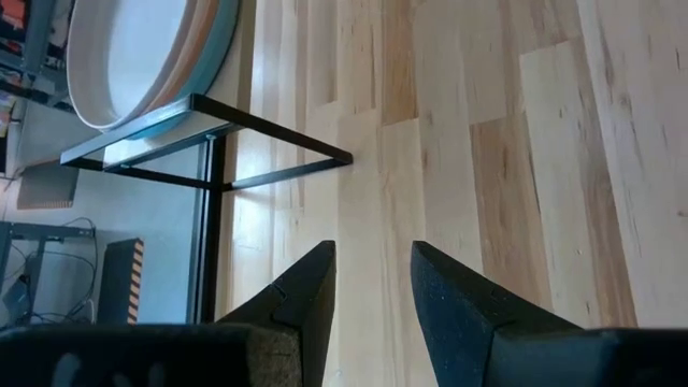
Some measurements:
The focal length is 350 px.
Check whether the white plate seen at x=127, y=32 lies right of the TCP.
Nope
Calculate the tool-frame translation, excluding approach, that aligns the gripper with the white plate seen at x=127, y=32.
19.9 cm left / 8.7 cm up
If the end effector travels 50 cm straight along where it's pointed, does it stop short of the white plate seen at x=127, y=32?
Nope
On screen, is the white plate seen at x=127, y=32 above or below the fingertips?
Above
